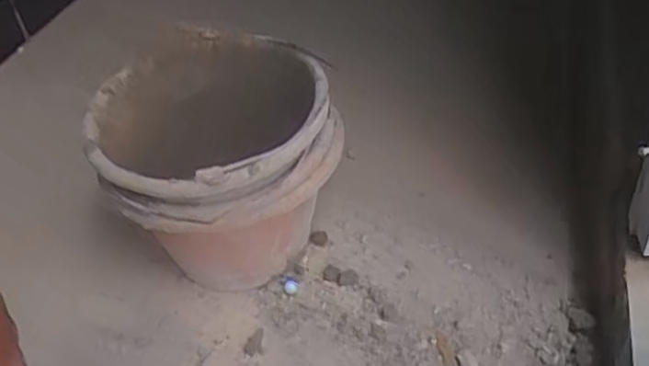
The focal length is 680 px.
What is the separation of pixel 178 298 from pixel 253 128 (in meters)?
0.21

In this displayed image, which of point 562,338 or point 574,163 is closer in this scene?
point 562,338

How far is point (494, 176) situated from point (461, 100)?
0.10 m

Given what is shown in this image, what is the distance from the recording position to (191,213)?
2.016ft

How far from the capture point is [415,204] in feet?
2.86

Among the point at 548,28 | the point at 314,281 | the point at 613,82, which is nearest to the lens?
the point at 548,28

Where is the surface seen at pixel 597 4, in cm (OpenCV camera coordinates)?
(21.3, -13.9, 52.5)

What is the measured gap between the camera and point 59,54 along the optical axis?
3.603 feet

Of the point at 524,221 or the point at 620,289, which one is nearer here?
the point at 620,289

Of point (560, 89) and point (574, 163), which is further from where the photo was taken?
point (574, 163)

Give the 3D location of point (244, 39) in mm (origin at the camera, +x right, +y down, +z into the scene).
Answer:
(-89, -161, 758)

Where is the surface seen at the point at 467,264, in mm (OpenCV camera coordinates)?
(160, 91, 759)

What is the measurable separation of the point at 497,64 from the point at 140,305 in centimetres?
48.1

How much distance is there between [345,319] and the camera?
2.351 ft

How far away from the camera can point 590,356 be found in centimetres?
65.4

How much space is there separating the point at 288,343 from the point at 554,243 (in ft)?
1.12

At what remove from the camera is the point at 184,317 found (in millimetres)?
749

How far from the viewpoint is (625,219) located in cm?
66.2

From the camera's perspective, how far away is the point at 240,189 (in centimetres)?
59.6

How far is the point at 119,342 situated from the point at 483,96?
0.49 meters

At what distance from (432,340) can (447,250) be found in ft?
0.44

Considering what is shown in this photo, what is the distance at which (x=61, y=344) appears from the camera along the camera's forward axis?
2.316 feet

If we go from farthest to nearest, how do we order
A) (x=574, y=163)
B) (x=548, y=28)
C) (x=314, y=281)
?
(x=574, y=163) > (x=314, y=281) > (x=548, y=28)
